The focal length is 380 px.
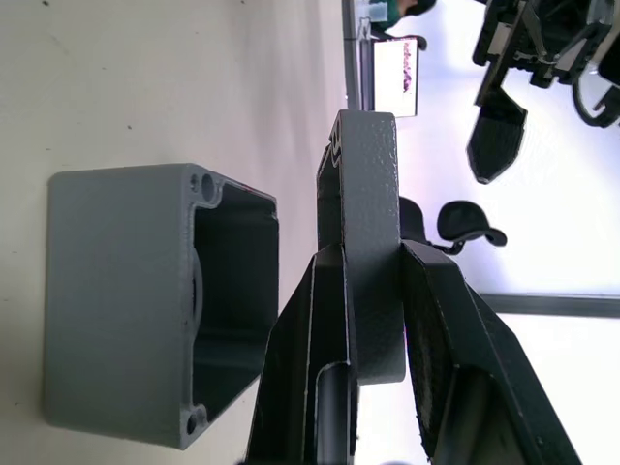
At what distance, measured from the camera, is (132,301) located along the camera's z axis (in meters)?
0.093

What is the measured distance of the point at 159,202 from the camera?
93mm

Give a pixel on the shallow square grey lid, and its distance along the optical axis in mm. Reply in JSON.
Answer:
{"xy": [367, 232], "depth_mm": 95}

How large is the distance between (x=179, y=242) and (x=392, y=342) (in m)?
0.057

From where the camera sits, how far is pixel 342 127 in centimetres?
9.9

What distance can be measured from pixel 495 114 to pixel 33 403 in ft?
0.801

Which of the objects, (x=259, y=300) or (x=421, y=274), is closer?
(x=421, y=274)

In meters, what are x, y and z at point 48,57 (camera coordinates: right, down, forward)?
(-0.068, -0.045, 0.098)

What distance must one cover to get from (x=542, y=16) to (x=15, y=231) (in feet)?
0.772

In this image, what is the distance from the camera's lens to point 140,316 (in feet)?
0.303

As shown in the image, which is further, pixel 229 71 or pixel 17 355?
pixel 229 71

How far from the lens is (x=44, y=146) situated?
0.096 meters

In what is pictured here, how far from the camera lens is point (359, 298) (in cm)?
9.2

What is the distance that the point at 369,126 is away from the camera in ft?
0.328

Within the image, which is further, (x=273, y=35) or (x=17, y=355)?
(x=273, y=35)

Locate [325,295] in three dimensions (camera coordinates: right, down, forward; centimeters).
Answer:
(0.3, 1.3, 7.2)

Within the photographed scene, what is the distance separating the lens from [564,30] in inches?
7.25

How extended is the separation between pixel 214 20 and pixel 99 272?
0.154 meters

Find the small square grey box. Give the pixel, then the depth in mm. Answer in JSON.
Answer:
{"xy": [155, 301], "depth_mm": 92}
